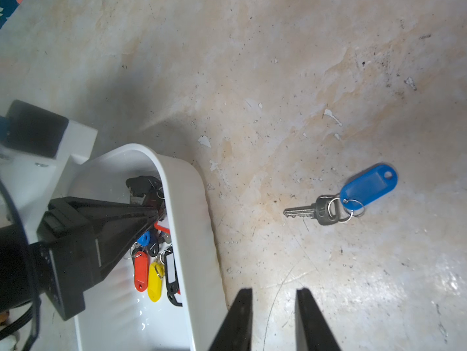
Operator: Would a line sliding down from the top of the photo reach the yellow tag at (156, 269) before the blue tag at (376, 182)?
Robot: No
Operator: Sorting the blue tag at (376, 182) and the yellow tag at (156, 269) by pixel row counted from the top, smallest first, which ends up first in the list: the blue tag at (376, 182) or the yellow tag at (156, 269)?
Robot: The blue tag
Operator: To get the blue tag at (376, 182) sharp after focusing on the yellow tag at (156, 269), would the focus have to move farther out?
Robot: No
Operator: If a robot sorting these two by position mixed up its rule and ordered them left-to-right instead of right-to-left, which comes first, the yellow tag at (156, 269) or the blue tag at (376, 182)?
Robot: The yellow tag
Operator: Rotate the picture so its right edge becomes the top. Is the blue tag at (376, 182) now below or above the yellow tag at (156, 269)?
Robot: Above
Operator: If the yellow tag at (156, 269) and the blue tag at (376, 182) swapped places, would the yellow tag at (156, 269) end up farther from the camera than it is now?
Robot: No
